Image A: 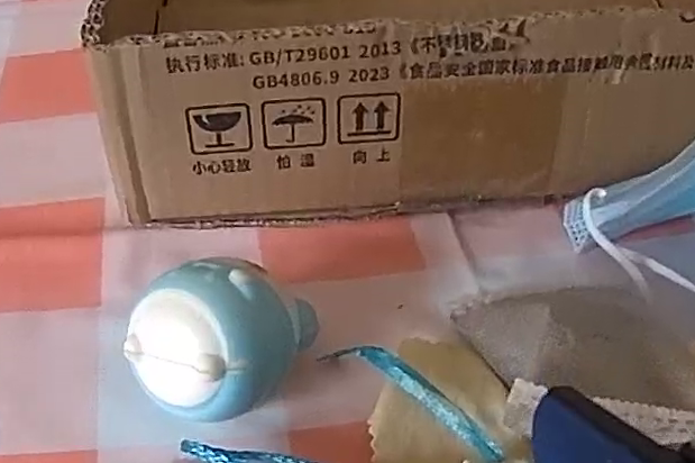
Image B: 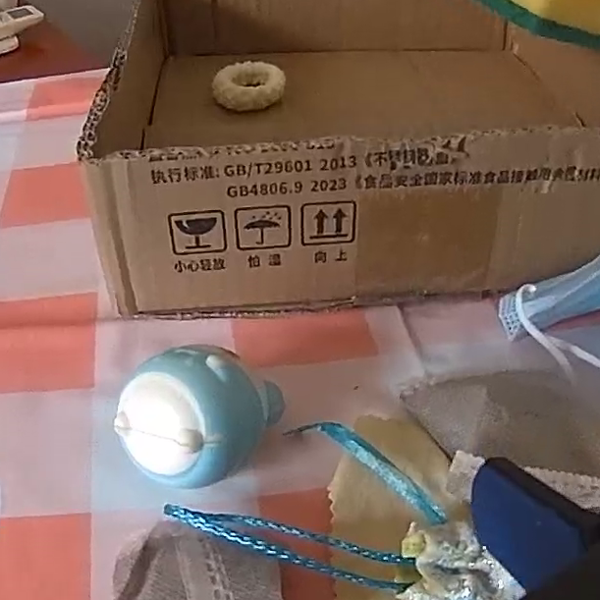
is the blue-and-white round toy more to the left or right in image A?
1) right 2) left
2)
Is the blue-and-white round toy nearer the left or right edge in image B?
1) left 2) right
1)
